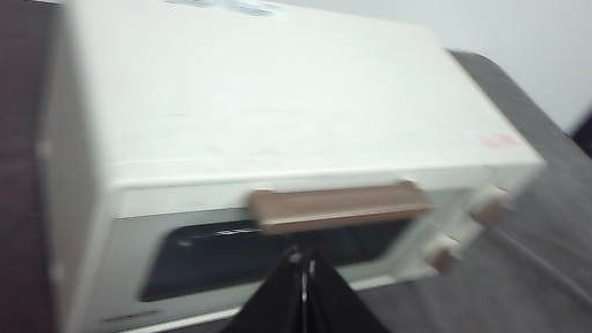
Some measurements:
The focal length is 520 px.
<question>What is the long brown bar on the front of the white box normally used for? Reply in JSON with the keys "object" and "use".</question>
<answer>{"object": "brown handle", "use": "gripping to open or close the door"}</answer>
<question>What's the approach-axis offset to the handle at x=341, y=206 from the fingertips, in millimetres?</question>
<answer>~186 millimetres</answer>
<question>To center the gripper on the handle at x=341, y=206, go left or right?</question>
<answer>right</answer>
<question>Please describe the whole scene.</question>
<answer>A white, box-shaped appliance that looks like a small toy or model oven sits on a dark grey surface. Its front has a dark panel, a brown handle and brown knobs on the right. The dark tip of a gripper shows at the bottom of the picture, and the image is somewhat blurry.</answer>
